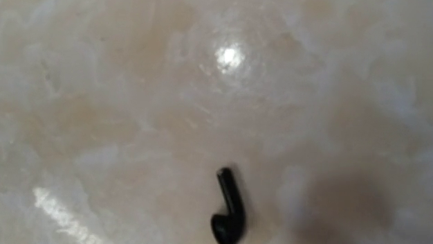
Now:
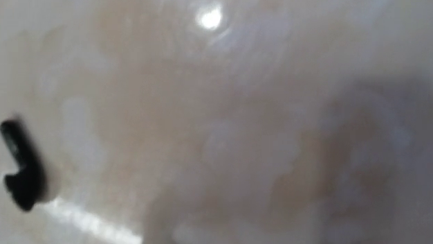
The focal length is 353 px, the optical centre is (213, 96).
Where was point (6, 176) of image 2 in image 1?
[214, 216]
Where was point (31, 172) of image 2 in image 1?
[238, 216]
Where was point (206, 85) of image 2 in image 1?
[405, 184]
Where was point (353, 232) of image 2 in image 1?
out of view
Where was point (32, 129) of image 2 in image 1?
[246, 180]
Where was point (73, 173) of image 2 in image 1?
[277, 225]
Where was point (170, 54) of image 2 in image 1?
[386, 155]
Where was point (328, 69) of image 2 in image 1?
out of view
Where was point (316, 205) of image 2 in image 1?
out of view
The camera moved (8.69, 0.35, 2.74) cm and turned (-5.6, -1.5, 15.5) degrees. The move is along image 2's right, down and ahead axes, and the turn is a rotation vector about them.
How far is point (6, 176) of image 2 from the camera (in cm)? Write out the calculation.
In image 1: (214, 216)
Lens distortion: too large to triangulate
Depth by eye ~ 11.1 cm
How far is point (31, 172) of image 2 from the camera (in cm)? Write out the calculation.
In image 1: (238, 216)
Lens distortion: too large to triangulate
Depth by eye ~ 11.3 cm
